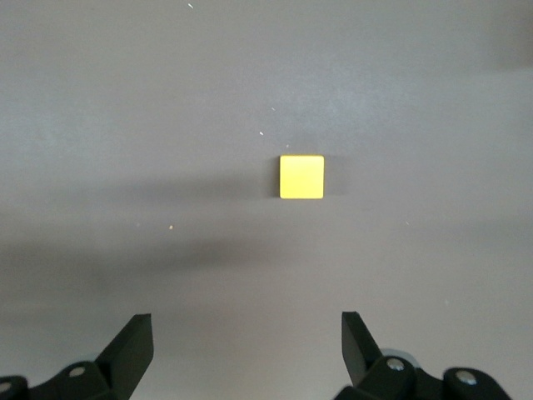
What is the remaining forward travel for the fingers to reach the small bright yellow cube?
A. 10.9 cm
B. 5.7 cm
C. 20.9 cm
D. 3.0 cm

C. 20.9 cm

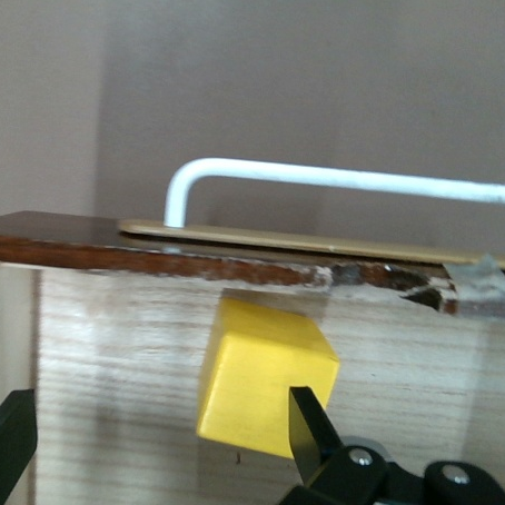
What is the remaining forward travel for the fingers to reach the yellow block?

1.1 cm.

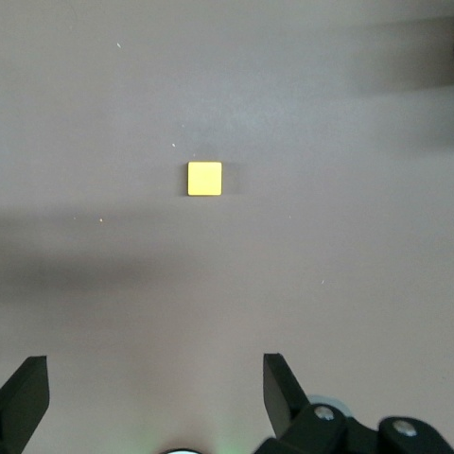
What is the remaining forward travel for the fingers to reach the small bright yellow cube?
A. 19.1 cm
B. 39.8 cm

B. 39.8 cm

